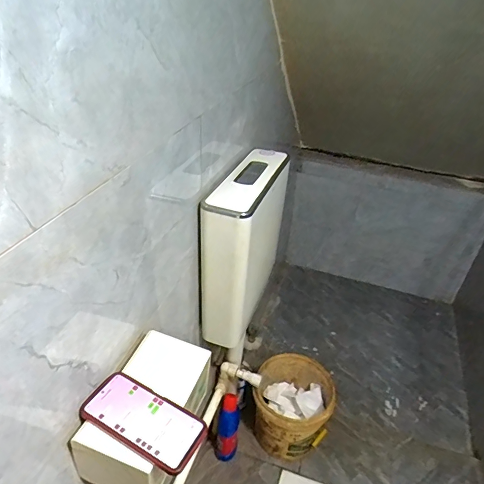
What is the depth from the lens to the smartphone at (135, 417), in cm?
54.7
